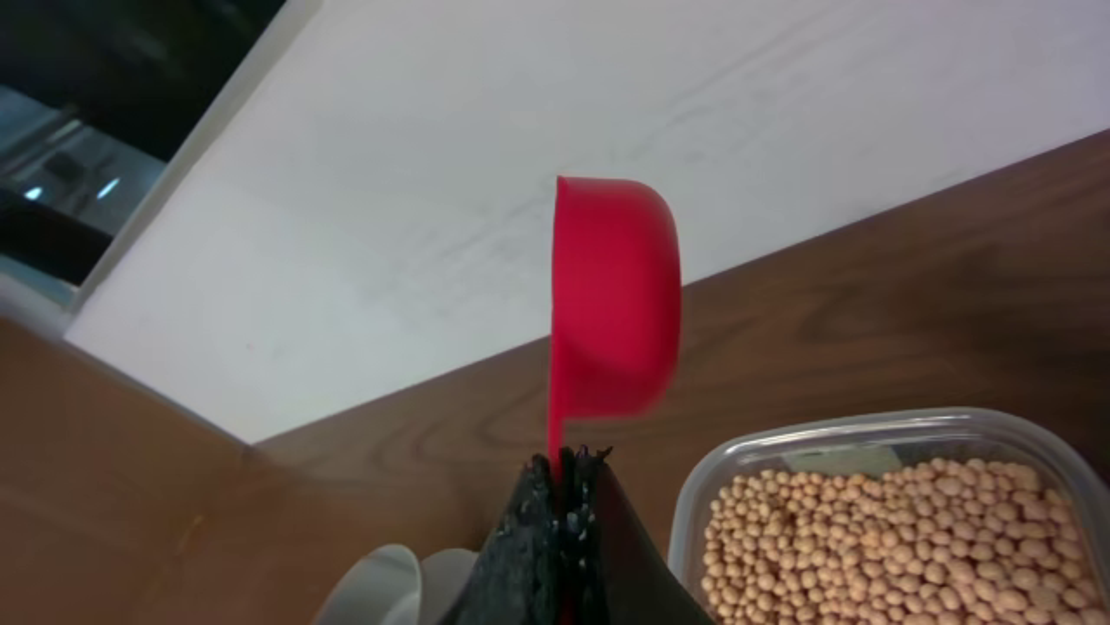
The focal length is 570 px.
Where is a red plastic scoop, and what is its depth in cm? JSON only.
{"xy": [614, 257], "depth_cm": 9.6}
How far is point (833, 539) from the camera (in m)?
0.246
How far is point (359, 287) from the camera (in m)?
0.631
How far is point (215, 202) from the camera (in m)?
0.589
